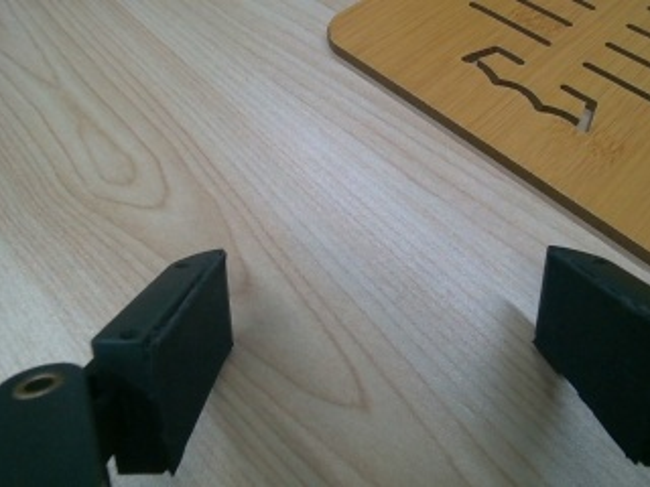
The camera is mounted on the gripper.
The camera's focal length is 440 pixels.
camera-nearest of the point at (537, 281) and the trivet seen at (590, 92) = point at (537, 281)
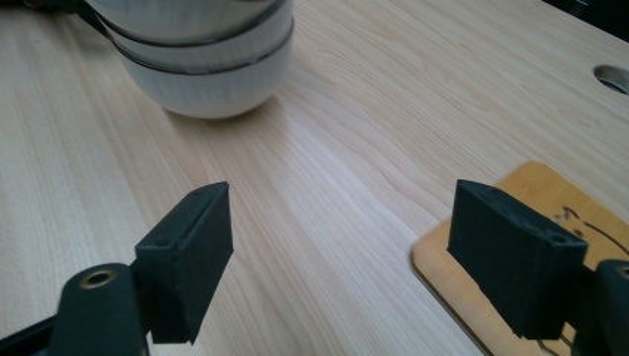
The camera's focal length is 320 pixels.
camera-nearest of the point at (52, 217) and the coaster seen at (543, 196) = point at (52, 217)
